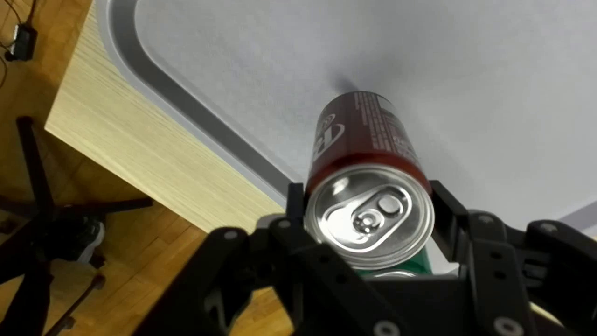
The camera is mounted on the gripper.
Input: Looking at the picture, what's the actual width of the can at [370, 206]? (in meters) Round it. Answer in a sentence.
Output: The width across the can at [370, 206] works out to 0.05 m.
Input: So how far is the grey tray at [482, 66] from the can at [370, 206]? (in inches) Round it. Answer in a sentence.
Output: A string stretched from the grey tray at [482, 66] to the can at [370, 206] would measure 7 in.
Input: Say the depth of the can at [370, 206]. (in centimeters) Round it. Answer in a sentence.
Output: Relative to the camera, the can at [370, 206] sits at a depth of 14 cm.
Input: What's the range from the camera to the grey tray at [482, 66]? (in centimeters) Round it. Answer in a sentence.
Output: From where the picture was taken, the grey tray at [482, 66] is about 24 cm away.
